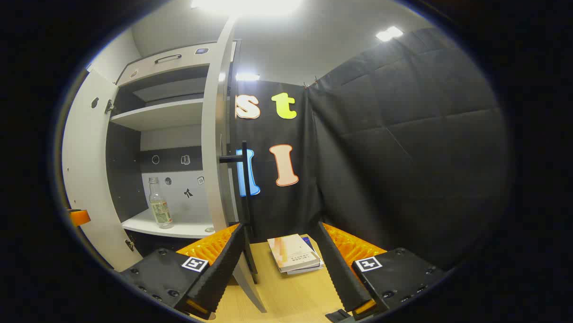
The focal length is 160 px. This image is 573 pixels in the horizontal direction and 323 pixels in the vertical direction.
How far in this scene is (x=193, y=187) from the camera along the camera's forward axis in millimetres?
549

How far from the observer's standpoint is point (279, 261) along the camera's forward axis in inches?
19.12

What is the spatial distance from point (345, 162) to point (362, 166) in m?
0.15

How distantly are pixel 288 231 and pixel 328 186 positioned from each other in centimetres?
46.5

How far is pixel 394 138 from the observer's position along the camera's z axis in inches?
22.57

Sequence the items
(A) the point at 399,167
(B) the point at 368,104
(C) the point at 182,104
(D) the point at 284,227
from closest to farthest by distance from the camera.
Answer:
(C) the point at 182,104 → (A) the point at 399,167 → (B) the point at 368,104 → (D) the point at 284,227

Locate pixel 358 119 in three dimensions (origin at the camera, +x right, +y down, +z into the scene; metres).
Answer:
(0.423, -0.274, 0.778)

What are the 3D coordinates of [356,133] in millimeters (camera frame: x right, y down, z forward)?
(411, -182, 807)

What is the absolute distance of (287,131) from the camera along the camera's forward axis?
1.13 meters

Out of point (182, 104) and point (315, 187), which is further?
point (315, 187)

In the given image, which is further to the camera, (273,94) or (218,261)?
(273,94)

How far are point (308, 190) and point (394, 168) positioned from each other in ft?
2.14

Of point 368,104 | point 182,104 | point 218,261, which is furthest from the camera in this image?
point 368,104

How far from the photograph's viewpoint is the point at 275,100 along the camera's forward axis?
1.15 metres

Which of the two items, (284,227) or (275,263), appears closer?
(275,263)

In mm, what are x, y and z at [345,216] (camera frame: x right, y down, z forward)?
(387, 405, 863)

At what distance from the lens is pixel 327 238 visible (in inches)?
4.34

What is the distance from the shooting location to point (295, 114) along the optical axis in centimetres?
121.4

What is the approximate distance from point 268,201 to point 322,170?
1.511ft

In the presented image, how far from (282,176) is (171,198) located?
27.70 inches

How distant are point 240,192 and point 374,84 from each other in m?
0.88

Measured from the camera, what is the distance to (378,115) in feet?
2.11

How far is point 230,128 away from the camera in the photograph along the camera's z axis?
359 millimetres
